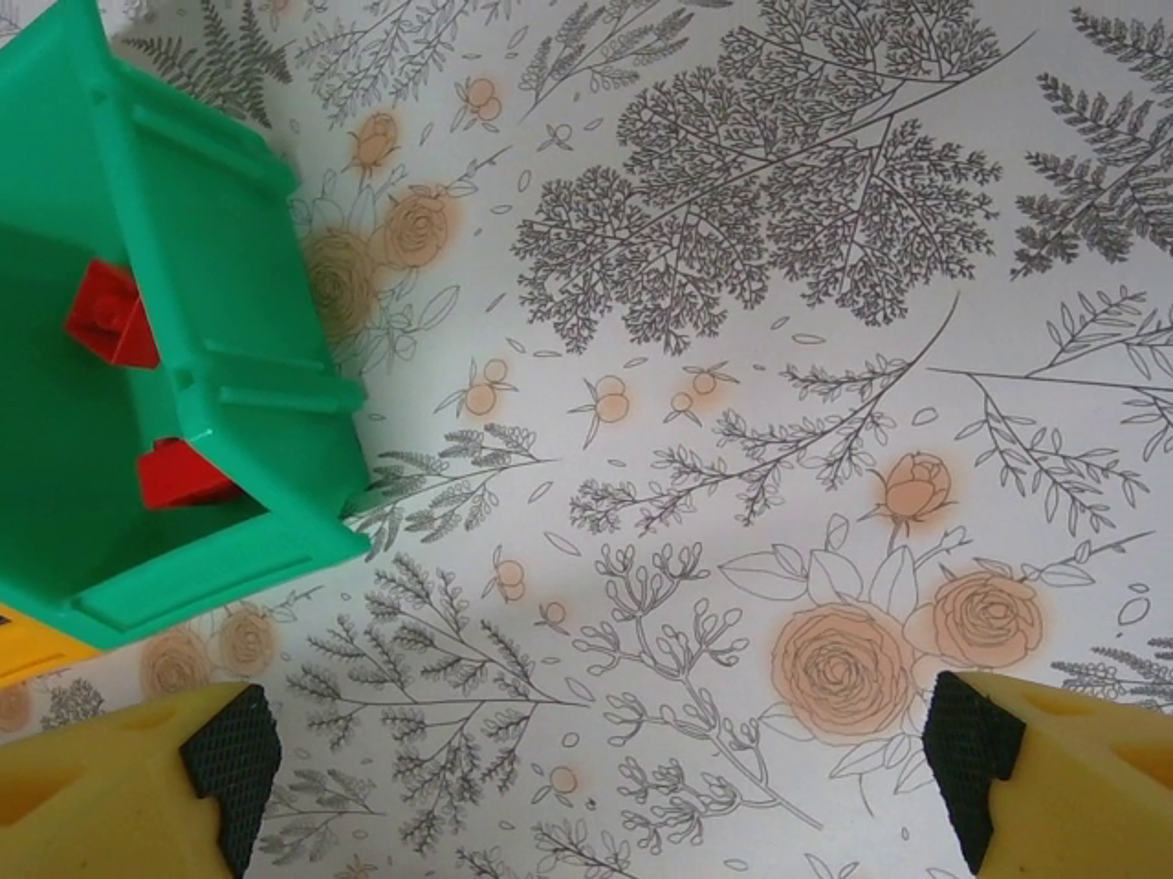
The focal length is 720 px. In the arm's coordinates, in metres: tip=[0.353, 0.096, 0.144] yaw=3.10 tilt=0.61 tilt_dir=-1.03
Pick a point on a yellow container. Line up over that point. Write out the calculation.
Yellow container: at (22, 654)
Spot straight below the gripper: (752, 580)
Error right in the image ≈ -0.270 m
Error up in the image ≈ -0.032 m
Image right, in the arm's axes = (cos(yaw), sin(yaw)) = (cos(3.10), sin(3.10)) = (-0.999, 0.042)
Image up, in the arm's axes = (-sin(yaw), cos(yaw)) = (-0.042, -0.999)
Move = error right × image right + error up × image up = -0.270 × (-0.999, 0.042) + (-0.032) × (-0.042, -0.999) = (0.271, 0.021) m
Goal = tip + move = (0.353, 0.096) + (0.271, 0.021) = (0.624, 0.117) m
Distance to move = √(0.271² + 0.021²) = 0.272 m
Lined up before the move (within 0.02 m)? 0.272 ≥ 0.02, so no
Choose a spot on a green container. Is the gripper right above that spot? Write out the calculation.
Green container: at (202, 367)
Spot straight below the gripper: (752, 580)
Error right in the image ≈ -0.131 m
Error up in the image ≈ 0.062 m
Image right, in the arm's axes = (cos(yaw), sin(yaw)) = (cos(3.10), sin(3.10)) = (-0.999, 0.042)
Image up, in the arm's axes = (-sin(yaw), cos(yaw)) = (-0.042, -0.999)
Move = error right × image right + error up × image up = -0.131 × (-0.999, 0.042) + 0.062 × (-0.042, -0.999) = (0.128, -0.067) m
Goal = tip + move = (0.353, 0.096) + (0.128, -0.067) = (0.481, 0.029) m
Distance to move = √(0.128² + (-0.067)²) = 0.144 m
Lined up (within 0.02 m)? 0.144 ≥ 0.02, so no
